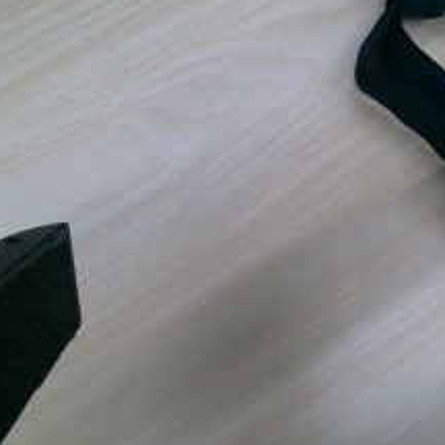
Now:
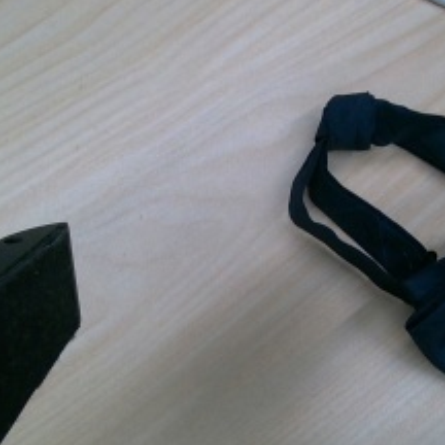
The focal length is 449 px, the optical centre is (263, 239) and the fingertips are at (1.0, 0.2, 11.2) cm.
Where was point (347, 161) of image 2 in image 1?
[416, 31]
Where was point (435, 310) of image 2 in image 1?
out of view
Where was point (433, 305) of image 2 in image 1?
out of view
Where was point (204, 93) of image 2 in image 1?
out of view
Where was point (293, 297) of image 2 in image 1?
[355, 163]
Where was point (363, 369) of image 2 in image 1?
[423, 239]
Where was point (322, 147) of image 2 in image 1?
[396, 7]
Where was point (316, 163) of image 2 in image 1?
[389, 24]
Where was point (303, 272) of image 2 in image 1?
[366, 140]
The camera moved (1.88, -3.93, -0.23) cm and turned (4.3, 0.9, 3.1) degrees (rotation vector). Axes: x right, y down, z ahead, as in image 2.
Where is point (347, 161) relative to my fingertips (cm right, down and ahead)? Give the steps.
Match in image 1: (416, 31)
Lens distortion: small
Corrected for the turn = (416, 31) rotated by (-4.3, -0.9, -3.1) degrees = (393, 64)
Shift in y = 64 - 161 = -97 px
Pixels from centre = 64 - 239 = -175 px
Depth = (focal length · move down - pixels from centre · move ahead) / shift = (449 · (-3.93) - (-175) · (-0.23)) / (-97) = (-1764.57 - 40.25) / (-97) = -1804.82 / (-97) = 18.6 cm
Right of the camera = (x - centre x) · depth / focal length = (347 - 263) · 18.6 / 449 = 3.5 cm
Down from the camera = (y - centre y) · depth / focal length = (161 - 239) · 18.6 / 449 = -3.2 cm
Offset = (right, down, depth) - fingertips = (3.5, -3.2, 18.6) - (1.0, 0.2, 11.2) = (2.5, -3.4, 7.4) cm
Between the fingers? no
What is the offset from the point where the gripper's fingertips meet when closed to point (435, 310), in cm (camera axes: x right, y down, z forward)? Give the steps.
Match in image 1: out of view, so can't triangulate
Depth ≈ 14.5 cm
Right of the camera = (x - centre x) · depth / focal length = (435 - 263) · 14.5 / 449 = 5.6 cm
Down from the camera = (y - centre y) · depth / focal length = (310 - 239) · 14.5 / 449 = 2.3 cm
Offset = (right, down, depth) - fingertips = (5.6, 2.3, 14.5) - (1.0, 0.2, 11.2) = (4.6, 2.1, 3.3) cm
Between the fingers? no
